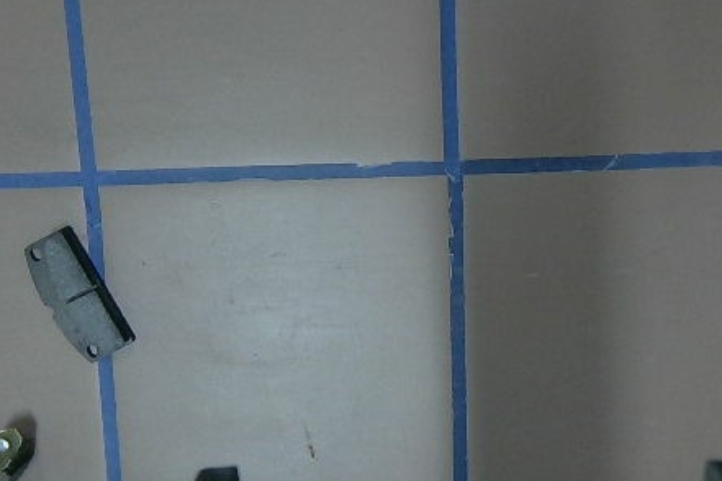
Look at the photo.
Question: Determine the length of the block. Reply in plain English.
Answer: My estimate is 8.9 cm.

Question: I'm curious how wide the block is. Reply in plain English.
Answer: Maybe 4.0 cm.

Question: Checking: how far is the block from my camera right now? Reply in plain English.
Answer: The block sits about 50.6 cm away.

